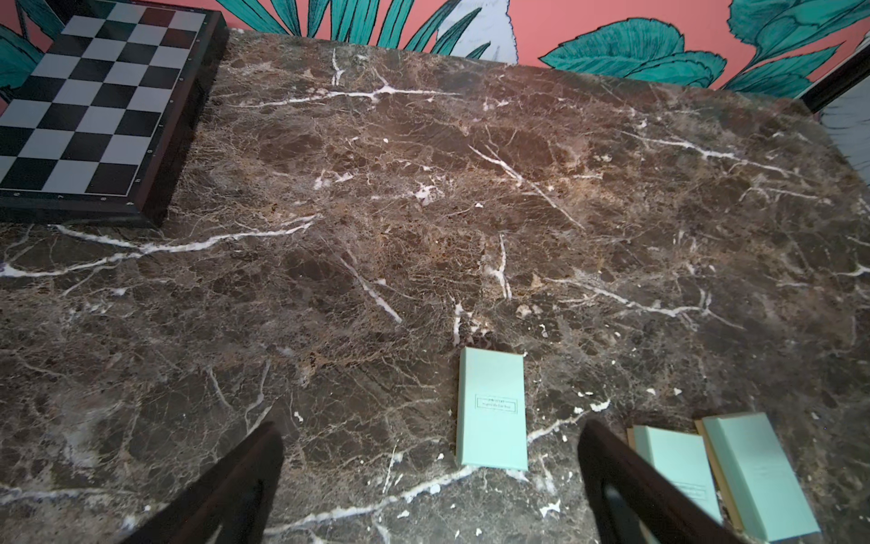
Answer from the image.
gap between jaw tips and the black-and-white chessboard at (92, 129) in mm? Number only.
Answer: 410
